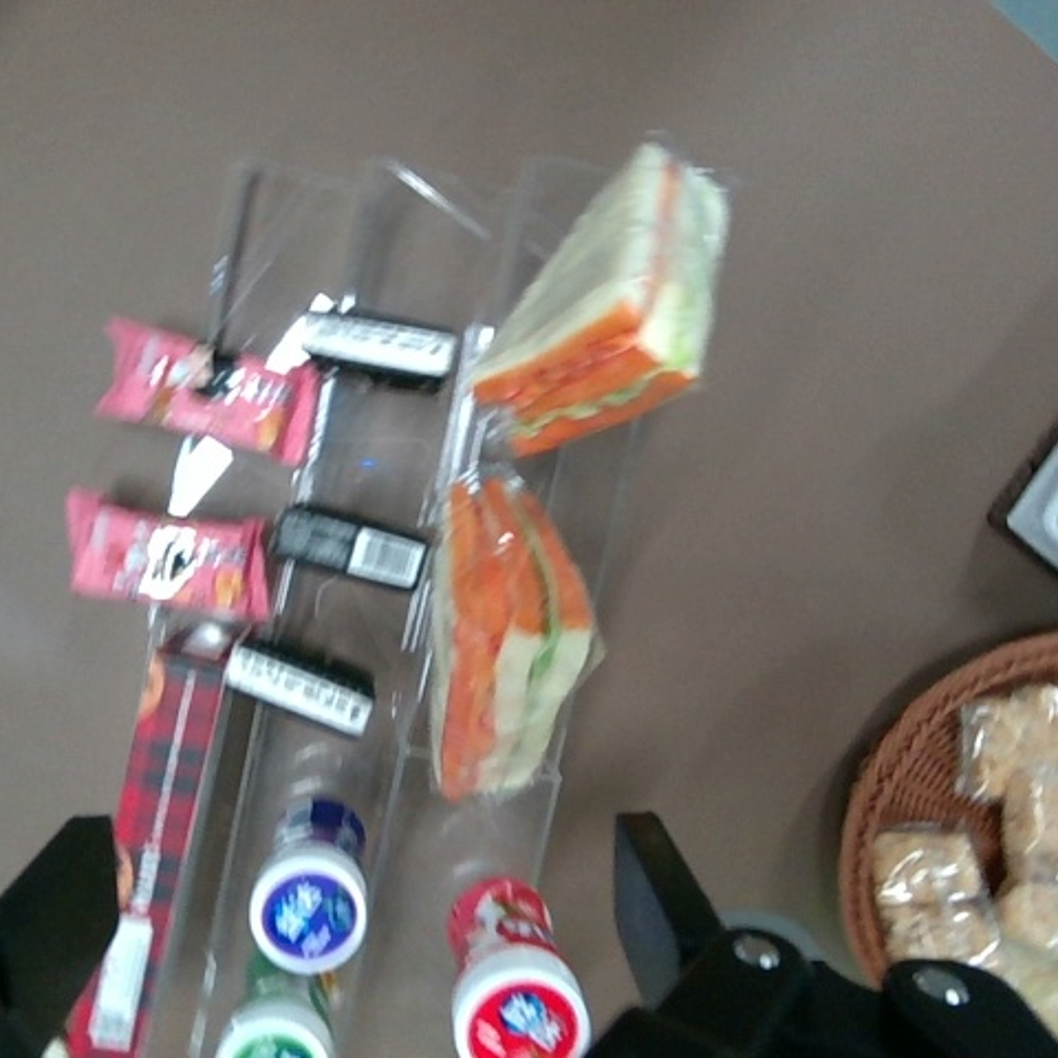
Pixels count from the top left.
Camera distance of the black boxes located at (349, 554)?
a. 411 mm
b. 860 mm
a
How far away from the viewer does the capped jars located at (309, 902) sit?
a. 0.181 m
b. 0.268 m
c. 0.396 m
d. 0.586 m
c
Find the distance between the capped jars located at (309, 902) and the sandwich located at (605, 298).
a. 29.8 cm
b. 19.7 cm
a
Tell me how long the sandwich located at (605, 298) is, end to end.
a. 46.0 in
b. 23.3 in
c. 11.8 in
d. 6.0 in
d
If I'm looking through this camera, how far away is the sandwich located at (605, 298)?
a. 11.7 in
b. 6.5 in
a
